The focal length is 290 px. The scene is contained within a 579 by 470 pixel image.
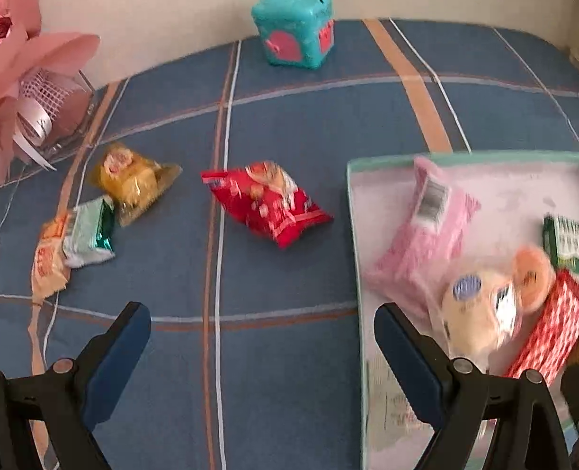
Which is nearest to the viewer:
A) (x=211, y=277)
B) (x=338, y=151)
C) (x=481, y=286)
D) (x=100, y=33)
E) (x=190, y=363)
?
(x=481, y=286)

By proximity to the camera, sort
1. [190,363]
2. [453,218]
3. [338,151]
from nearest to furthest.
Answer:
[453,218], [190,363], [338,151]

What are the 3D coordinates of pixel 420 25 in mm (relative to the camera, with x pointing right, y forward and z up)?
(209, 324, 311)

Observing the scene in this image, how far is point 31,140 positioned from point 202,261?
0.273m

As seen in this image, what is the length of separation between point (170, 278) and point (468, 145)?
30.0 centimetres

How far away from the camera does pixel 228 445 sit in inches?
6.68

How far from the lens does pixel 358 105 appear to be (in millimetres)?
267

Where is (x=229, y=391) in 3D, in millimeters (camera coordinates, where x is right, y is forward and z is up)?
(-41, 187, -114)

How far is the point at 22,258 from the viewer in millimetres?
270

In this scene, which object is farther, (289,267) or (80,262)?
(80,262)

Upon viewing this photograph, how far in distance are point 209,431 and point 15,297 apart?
1.024 feet

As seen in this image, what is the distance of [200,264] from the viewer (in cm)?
23.0

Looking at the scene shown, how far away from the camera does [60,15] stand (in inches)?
9.66

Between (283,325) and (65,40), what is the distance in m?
0.357

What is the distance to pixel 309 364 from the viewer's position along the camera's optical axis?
7.41 inches

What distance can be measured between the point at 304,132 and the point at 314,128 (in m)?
0.010

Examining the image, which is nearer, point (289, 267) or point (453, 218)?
point (453, 218)

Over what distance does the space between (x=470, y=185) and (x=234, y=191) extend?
198mm

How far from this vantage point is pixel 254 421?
17.6cm

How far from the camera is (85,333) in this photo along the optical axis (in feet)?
0.715

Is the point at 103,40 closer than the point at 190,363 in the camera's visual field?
No

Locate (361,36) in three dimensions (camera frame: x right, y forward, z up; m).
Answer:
(0.106, 0.323, 0.269)

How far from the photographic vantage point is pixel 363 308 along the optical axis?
0.188 meters
